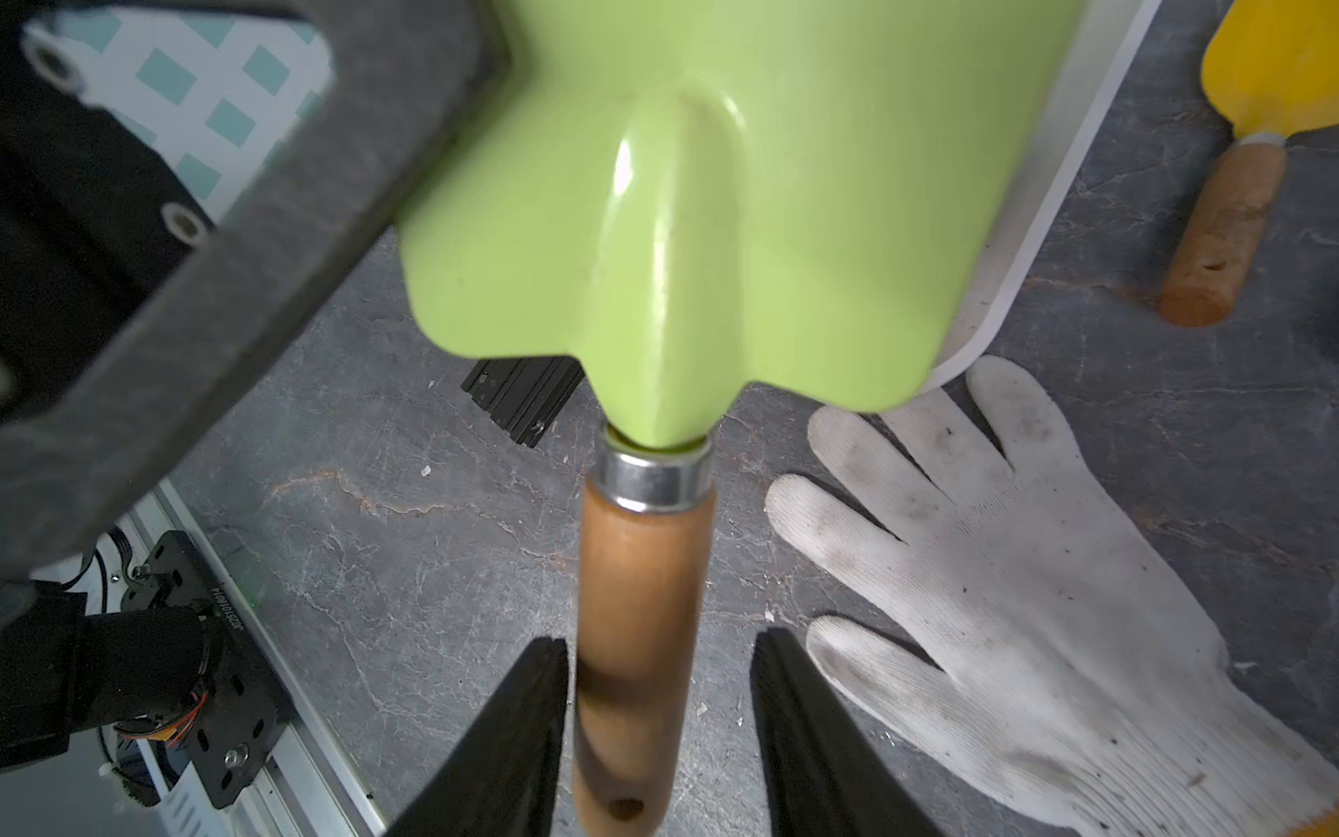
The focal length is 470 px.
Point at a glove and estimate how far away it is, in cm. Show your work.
Pixel: (1081, 710)
Endpoints: (917, 747), (1160, 558)
Size in pixels = sqrt((1160 - 917)^2 + (747 - 558)^2) = 308 px
Physical size ≈ 12.0 cm
Depth = focal length * physical size / size in pixels = 470 * 12.0 / 308 = 18.3 cm
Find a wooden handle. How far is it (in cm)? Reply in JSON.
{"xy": [644, 553], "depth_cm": 7.2}
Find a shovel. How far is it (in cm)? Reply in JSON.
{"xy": [713, 199], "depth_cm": 5.4}
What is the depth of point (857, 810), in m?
0.05
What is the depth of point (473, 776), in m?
0.06
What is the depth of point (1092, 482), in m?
0.20
